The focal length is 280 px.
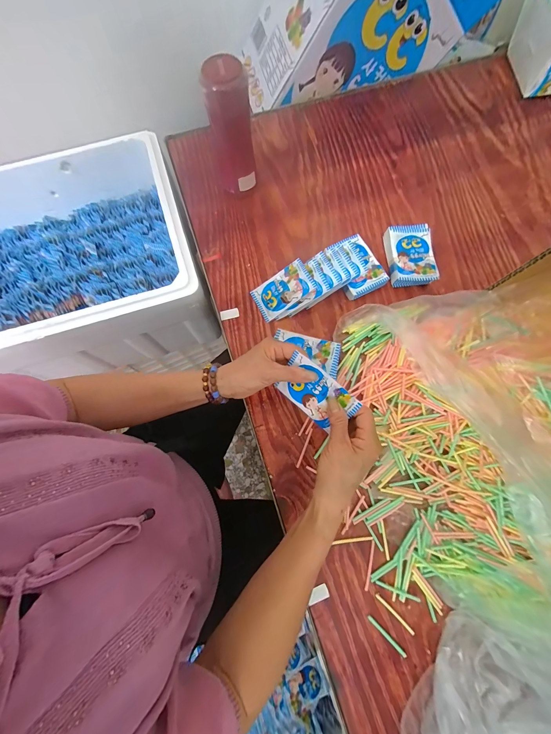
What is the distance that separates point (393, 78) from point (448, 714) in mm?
1101

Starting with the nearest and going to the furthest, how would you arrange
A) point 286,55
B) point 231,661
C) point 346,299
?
point 231,661, point 346,299, point 286,55

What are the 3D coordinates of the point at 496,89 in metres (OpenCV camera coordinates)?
(0.496, -0.625, 0.624)

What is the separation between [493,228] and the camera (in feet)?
1.716

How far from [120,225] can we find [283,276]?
0.463 meters

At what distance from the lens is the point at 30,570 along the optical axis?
0.165 metres

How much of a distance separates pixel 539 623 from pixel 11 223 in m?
1.179

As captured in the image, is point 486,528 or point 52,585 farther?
point 486,528

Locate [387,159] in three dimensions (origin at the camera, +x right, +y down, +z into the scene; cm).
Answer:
(22.9, -42.5, 56.9)

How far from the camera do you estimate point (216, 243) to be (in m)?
0.529

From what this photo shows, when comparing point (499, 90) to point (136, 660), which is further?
point (499, 90)

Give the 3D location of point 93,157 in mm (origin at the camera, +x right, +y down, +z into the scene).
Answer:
(-389, -447, 593)

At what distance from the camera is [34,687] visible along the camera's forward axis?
14.4 cm

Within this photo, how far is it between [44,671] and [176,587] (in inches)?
3.98

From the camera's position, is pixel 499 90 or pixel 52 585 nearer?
pixel 52 585

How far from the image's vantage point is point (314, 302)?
475mm

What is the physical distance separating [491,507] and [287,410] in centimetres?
31.3

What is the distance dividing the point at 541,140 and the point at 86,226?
1.023 m

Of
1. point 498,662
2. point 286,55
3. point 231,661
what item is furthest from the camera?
point 286,55

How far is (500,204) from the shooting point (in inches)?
21.24

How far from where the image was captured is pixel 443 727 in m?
0.324

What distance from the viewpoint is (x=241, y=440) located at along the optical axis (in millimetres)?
1037

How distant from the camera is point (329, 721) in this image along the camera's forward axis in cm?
63.7
